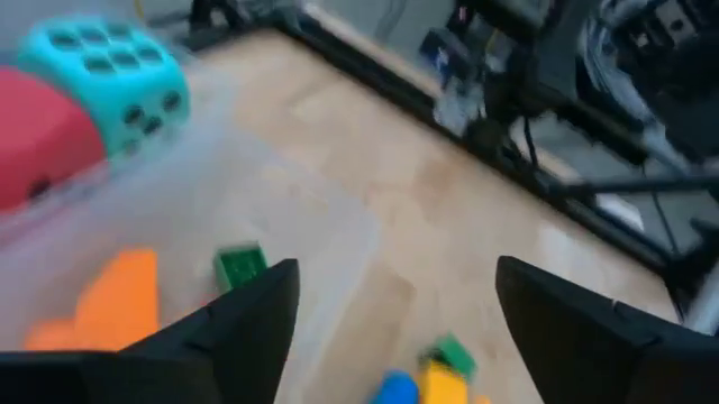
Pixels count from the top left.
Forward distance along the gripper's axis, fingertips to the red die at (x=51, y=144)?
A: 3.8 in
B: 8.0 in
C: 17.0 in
A

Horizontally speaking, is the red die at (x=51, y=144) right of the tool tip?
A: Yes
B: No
B

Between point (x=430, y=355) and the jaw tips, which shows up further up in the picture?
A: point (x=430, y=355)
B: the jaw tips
B

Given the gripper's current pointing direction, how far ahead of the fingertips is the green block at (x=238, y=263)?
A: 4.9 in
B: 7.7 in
A

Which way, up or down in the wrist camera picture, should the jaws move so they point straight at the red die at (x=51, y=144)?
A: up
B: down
A

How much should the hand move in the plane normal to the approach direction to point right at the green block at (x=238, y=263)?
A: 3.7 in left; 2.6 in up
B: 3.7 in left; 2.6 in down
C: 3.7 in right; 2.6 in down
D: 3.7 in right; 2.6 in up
B

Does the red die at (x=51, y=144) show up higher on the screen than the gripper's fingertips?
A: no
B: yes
B

